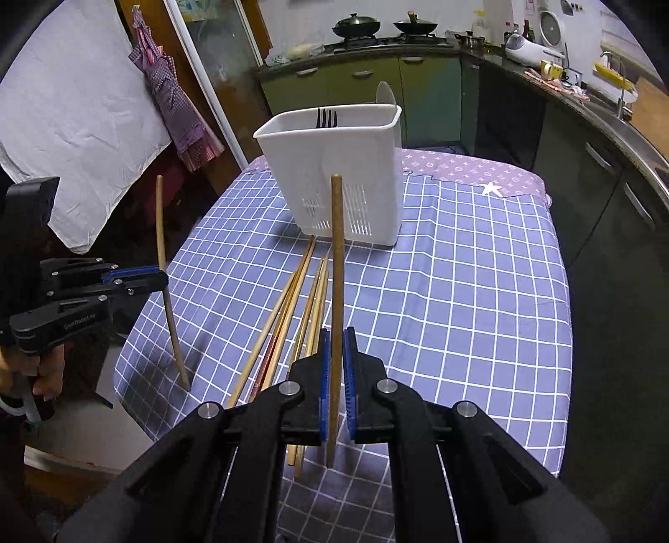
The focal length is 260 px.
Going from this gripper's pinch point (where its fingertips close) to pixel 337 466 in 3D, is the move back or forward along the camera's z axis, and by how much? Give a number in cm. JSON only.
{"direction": "forward", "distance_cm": 5.7}

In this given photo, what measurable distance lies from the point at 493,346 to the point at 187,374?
0.351 metres

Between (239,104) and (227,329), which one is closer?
(227,329)

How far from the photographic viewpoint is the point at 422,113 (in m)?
1.399

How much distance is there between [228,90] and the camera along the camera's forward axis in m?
1.019

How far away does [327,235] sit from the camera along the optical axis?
33.7 cm

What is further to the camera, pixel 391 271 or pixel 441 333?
pixel 391 271

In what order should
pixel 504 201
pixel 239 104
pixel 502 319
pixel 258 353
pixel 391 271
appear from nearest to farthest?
1. pixel 502 319
2. pixel 258 353
3. pixel 391 271
4. pixel 504 201
5. pixel 239 104

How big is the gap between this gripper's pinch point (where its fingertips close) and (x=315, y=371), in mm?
40

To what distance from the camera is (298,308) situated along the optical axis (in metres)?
0.291

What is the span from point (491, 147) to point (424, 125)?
580mm

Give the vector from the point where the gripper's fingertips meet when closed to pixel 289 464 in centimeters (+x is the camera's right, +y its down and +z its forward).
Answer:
(-4.1, 14.0, 6.2)

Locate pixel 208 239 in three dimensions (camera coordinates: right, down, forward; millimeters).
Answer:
(-214, -62, 408)

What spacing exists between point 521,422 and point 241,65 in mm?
1838

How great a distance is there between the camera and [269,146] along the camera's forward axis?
0.768 ft

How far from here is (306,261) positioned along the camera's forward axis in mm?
324

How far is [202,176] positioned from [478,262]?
61.95 inches

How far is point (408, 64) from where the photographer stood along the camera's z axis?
3.654ft

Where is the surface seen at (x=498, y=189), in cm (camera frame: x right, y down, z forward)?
(26.5, -13.8, 33.1)

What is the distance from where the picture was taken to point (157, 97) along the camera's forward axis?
77.4 cm

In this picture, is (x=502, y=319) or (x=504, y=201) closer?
(x=502, y=319)

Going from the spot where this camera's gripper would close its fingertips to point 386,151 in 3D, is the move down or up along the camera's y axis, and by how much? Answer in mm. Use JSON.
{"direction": "up", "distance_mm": 144}

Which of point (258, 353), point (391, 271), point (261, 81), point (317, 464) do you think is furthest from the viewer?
point (261, 81)

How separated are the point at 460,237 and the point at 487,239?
0.037 meters

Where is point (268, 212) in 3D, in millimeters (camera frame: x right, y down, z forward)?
(-103, -102, 402)

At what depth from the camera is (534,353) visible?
0.641 ft

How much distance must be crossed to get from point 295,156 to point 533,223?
33.1 cm
